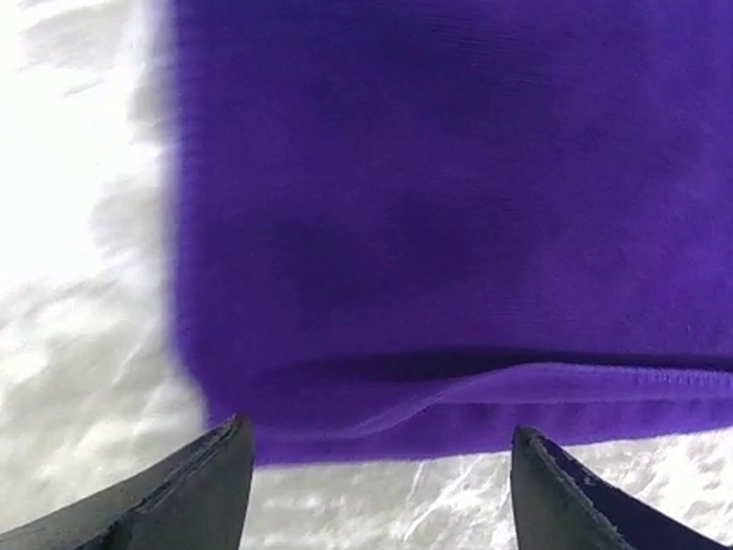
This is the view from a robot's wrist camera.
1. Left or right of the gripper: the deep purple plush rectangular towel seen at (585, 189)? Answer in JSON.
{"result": "right"}
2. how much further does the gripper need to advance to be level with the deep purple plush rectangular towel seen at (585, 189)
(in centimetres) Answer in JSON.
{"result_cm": 9.7}
